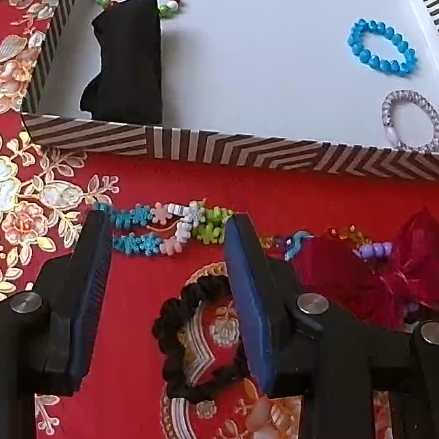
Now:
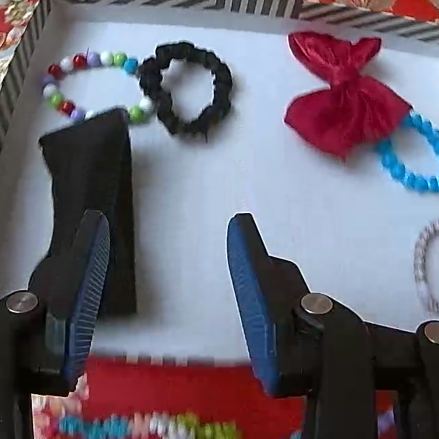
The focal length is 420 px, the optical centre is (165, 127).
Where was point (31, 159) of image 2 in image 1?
[85, 36]
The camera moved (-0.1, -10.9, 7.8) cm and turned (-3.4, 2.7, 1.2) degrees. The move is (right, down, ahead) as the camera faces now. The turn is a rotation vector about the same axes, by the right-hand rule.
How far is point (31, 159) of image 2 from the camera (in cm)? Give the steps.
Same point in image 1: (85, 36)
Lens distortion: too large to triangulate
Estimated depth ~ 24.0 cm
